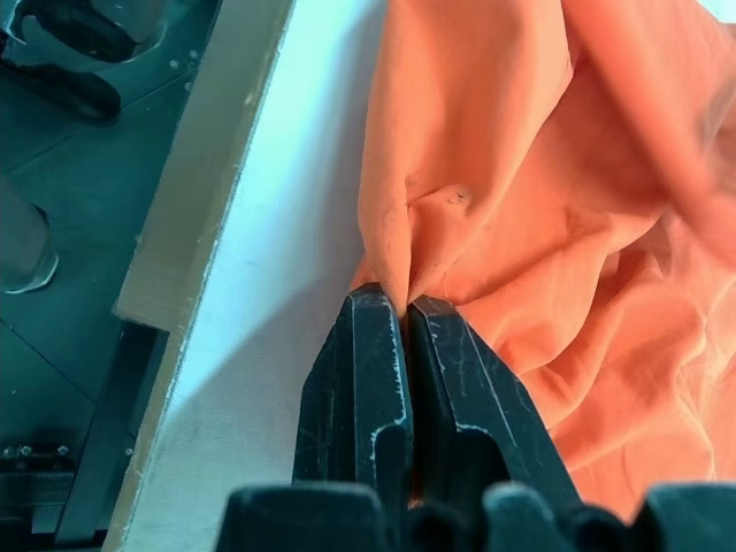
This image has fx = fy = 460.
What's the distance from my viewpoint to the point at (x=452, y=230)? In mm, please. A rough figure will do. Just the number. 91
What's the range from the camera to the point at (x=472, y=174)? In mm, please. A rough figure will do. Just the number. 95
Can you measure the point at (x=452, y=230) to the point at (x=424, y=245)? In mm, please. A rough figure will do. Just the number. 6
Tell me which of the point at (x=424, y=245) and the point at (x=641, y=268) is more distant from the lens. point at (x=641, y=268)
What is the depth value of the point at (x=658, y=158)? In mm, please. A rough figure will do. Just the number. 119
The point at (x=376, y=399) further away than the point at (x=618, y=144)? no
Please give distance of the point at (x=376, y=399) from the point at (x=641, y=268). In mm, please. A rough figure will do. Just the number. 104
